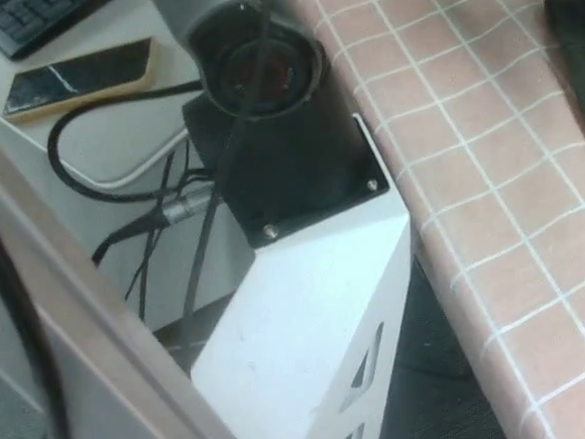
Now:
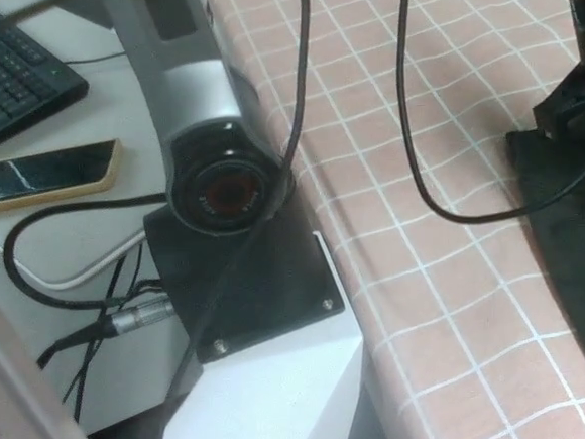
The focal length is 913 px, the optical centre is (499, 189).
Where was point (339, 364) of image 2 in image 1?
[388, 243]
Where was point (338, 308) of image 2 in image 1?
[383, 188]
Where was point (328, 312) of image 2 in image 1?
[373, 192]
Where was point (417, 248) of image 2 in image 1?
[458, 124]
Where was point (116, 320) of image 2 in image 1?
[166, 210]
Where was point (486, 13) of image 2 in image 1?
out of view
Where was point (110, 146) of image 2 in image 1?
[146, 44]
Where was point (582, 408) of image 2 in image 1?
out of view
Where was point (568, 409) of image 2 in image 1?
out of view
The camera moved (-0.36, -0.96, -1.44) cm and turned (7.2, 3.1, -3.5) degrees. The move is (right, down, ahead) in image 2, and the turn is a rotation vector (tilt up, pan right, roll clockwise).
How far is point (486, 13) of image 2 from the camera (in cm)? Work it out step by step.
In image 1: out of view, so can't triangulate
Depth by eye ≈ 84.0 cm
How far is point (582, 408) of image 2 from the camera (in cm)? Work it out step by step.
In image 1: out of view, so can't triangulate
Depth by eye ≈ 49.2 cm
